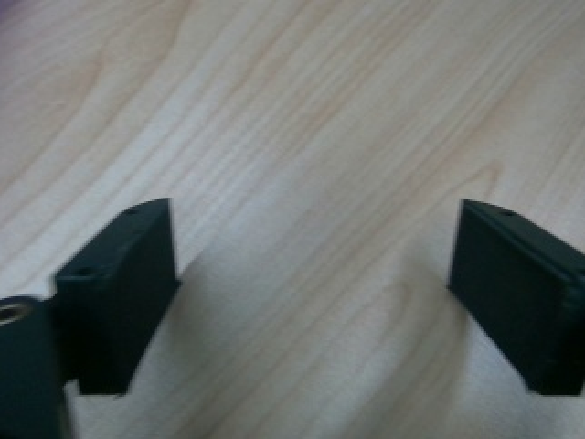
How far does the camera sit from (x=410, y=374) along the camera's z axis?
96 mm

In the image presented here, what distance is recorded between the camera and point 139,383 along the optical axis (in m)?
0.094

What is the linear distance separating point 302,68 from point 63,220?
0.091 meters

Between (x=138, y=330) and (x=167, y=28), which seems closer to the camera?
(x=138, y=330)

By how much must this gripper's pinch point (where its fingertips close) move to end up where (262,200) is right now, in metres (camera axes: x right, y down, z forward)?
(-0.016, -0.013, 0.002)

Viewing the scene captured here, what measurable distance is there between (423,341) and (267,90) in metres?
0.091

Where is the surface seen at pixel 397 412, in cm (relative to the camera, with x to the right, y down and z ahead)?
(2.4, 4.5, 9.2)

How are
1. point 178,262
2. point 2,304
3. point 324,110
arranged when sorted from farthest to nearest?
point 324,110 > point 178,262 > point 2,304

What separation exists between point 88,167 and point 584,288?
0.125 metres

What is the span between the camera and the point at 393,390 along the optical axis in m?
0.094

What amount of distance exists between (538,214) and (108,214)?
0.406 ft

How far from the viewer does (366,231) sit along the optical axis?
4.40 inches

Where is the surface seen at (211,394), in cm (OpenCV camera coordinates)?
(-1.9, 4.1, 9.3)

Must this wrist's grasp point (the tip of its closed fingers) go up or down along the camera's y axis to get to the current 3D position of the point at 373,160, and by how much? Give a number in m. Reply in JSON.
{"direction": "up", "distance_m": 0.026}

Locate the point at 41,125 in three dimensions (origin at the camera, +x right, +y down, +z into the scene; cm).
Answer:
(-8.2, -3.1, 12.7)

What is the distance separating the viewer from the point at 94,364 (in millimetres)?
65

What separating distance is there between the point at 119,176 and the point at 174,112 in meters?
0.028

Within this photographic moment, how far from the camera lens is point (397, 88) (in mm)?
135

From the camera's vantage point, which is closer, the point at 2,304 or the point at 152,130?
the point at 2,304

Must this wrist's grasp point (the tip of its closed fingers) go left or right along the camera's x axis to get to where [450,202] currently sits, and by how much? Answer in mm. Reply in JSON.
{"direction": "right", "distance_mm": 39}

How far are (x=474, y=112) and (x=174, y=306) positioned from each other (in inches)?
4.36

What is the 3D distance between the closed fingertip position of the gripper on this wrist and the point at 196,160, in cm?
4.5

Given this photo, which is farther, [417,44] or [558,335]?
[417,44]

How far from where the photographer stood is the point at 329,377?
9.5 cm

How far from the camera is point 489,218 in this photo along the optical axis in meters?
0.080

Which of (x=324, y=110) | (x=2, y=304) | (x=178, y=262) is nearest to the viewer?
(x=2, y=304)

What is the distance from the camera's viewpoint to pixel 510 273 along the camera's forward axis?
2.90 inches
